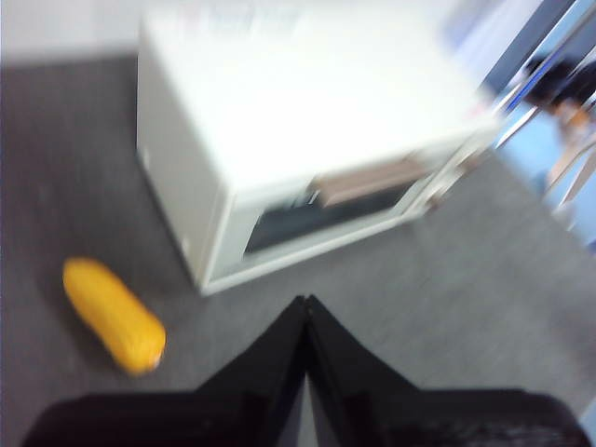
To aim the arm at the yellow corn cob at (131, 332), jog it 16.5 centimetres to the left and 16.6 centimetres down.
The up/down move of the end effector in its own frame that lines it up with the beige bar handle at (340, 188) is 3.5 centimetres down.
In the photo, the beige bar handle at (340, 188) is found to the right of the gripper.
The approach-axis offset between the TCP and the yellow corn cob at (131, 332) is 23.5 centimetres.
